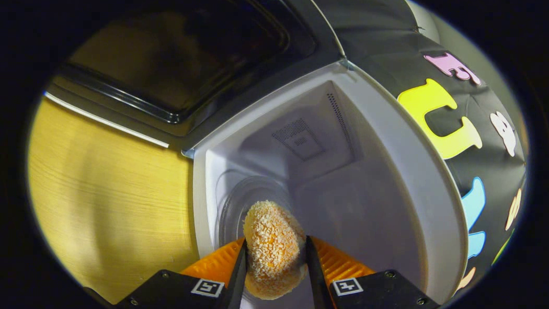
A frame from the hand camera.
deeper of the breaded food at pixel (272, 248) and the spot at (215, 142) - The spot at (215, 142)
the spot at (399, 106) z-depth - 4 inches
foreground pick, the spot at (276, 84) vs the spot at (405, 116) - The spot at (405, 116)
